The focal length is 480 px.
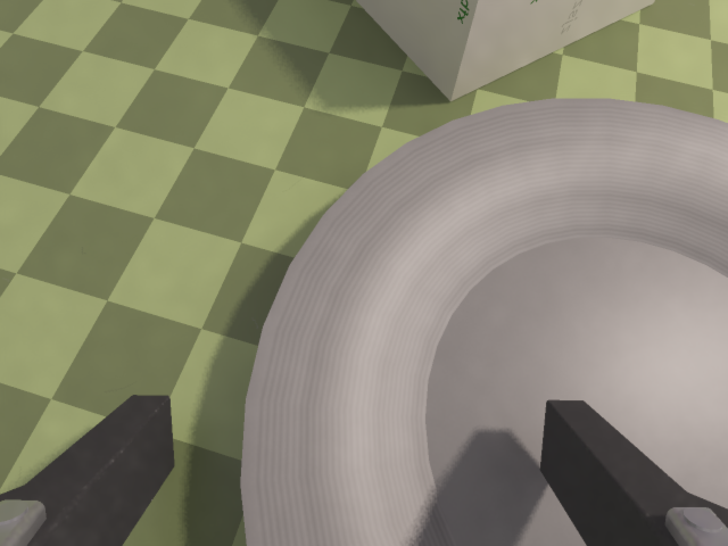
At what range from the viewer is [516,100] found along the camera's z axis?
0.590ft

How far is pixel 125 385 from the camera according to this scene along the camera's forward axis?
0.129m

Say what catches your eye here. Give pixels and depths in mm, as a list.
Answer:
- plate (495,328): 136 mm

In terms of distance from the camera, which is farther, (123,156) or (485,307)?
(123,156)

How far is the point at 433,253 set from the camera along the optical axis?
13.9 cm

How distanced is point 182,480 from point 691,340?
14.4 cm

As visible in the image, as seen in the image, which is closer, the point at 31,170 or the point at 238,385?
the point at 238,385

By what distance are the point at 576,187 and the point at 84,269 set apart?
15.3 cm

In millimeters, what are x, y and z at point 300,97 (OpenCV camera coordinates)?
(-23, -64, 176)

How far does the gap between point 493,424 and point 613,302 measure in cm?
5.3

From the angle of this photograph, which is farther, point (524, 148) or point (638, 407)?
point (524, 148)

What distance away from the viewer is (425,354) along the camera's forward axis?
0.131m

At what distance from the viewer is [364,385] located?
0.121 meters

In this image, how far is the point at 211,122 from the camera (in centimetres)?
16.9

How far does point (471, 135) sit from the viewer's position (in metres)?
0.149

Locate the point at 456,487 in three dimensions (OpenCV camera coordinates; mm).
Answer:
(23, 53, 118)

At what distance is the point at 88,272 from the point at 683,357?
174 millimetres

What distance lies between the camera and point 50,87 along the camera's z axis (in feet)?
0.568
